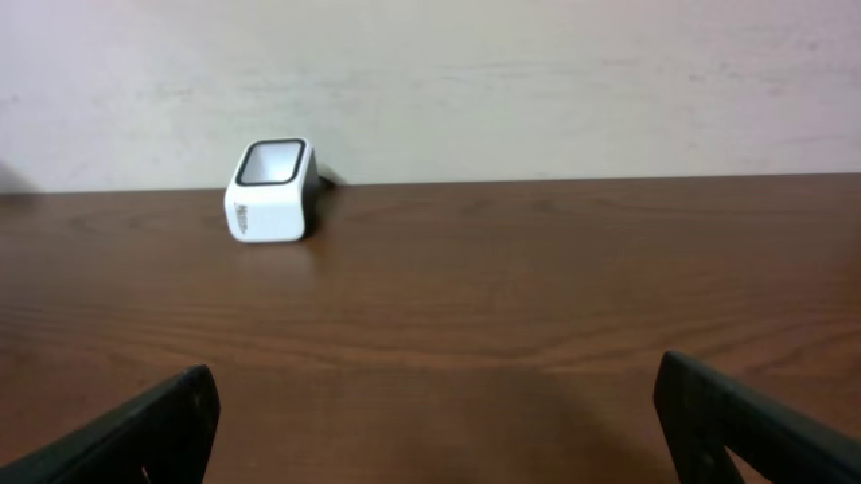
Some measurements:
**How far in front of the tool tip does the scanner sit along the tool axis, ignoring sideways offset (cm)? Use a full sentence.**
The approach-axis offset between the TCP and the scanner is 38.5 centimeters.

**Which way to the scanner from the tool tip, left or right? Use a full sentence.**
Relative to the end effector, the scanner falls on the left.

